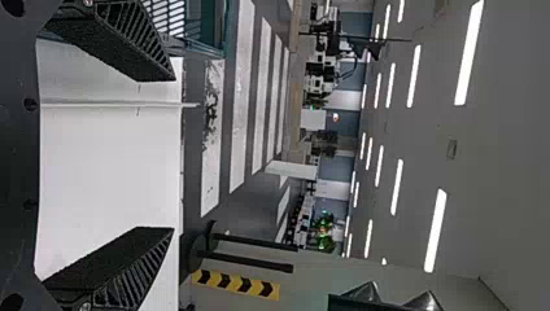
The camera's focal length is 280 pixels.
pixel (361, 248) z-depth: 31.3 feet
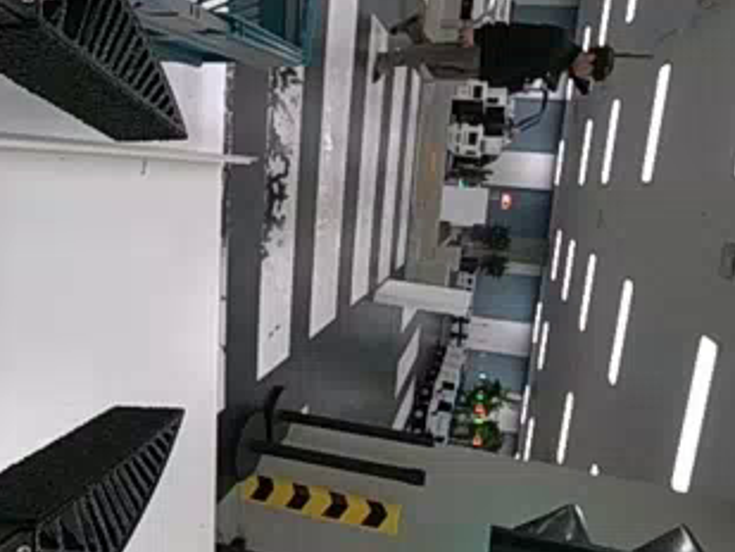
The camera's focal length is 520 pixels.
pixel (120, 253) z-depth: 1.5 feet
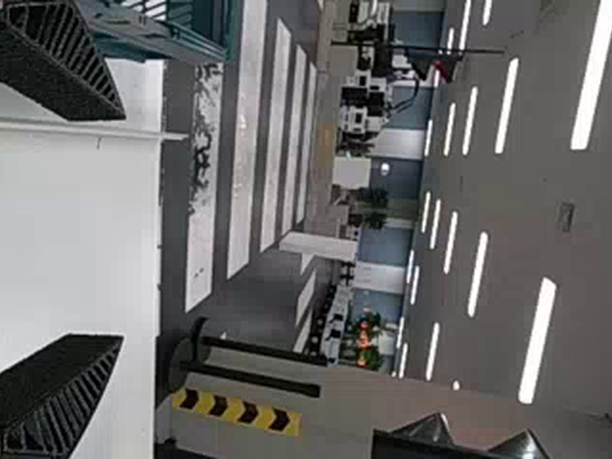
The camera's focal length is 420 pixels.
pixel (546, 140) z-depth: 14.7 feet
